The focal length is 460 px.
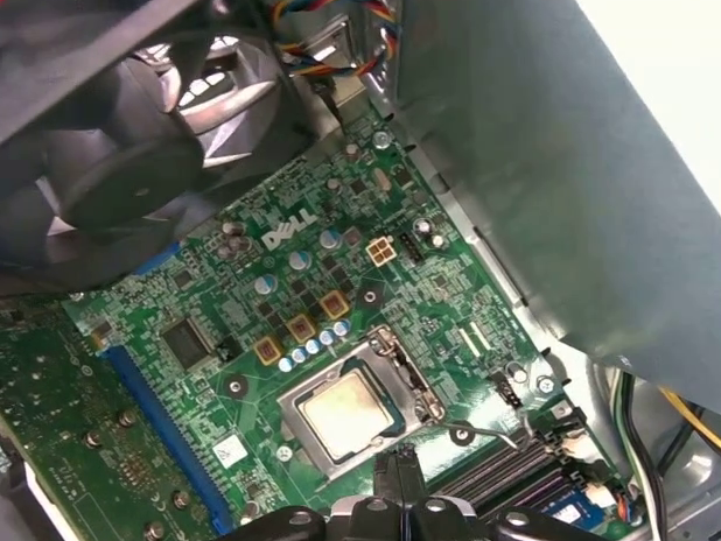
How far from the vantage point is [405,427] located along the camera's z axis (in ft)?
0.677

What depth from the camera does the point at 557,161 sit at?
102 millimetres

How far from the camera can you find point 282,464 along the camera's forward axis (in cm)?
21.3

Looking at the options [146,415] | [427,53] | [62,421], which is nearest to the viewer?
[427,53]

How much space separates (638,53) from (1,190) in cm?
11.9

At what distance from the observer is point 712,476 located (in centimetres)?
21.3

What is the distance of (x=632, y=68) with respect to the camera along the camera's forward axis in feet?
0.217

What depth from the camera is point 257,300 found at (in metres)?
0.212

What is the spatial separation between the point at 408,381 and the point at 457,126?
11.2 cm

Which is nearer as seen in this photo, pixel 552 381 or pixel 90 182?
pixel 90 182

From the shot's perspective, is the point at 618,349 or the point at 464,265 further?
the point at 464,265

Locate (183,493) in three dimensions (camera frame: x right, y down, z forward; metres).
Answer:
(-0.074, 0.094, 0.191)

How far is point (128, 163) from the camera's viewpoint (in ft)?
0.333

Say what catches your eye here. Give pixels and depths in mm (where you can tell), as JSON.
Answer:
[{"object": "fan", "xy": [119, 145], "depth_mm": 99}, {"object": "thin wire lever", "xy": [504, 437]}, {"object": "motherboard", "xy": [281, 283], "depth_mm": 212}, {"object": "cpu", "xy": [341, 413], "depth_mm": 205}]

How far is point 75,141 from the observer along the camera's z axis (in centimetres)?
9.7

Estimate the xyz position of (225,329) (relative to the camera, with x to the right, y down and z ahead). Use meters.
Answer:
(-0.062, 0.027, 0.214)

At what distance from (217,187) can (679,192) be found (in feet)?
0.438

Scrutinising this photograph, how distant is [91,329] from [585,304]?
0.692ft
